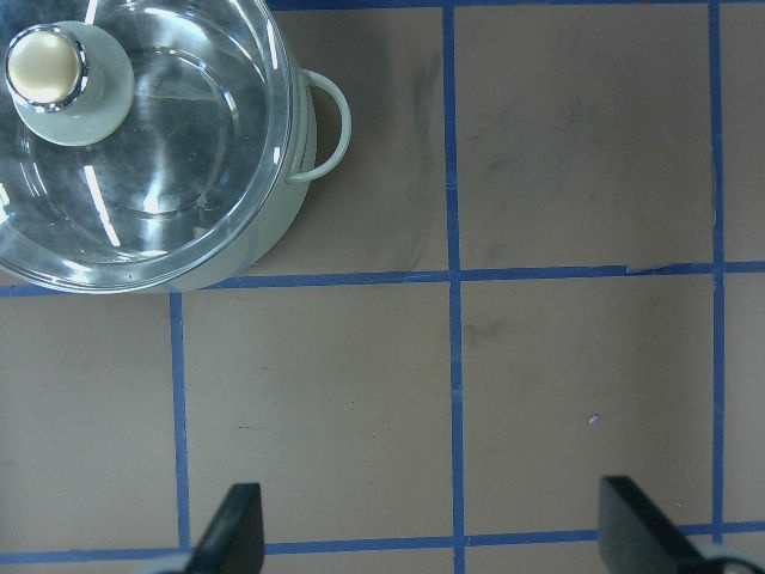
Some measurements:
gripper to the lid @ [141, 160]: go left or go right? The answer is left.
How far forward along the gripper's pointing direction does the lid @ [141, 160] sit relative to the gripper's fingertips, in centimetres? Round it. Roughly 23 centimetres ahead of the tips.
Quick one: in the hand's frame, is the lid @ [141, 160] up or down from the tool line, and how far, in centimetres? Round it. Move the gripper 12 centimetres up.
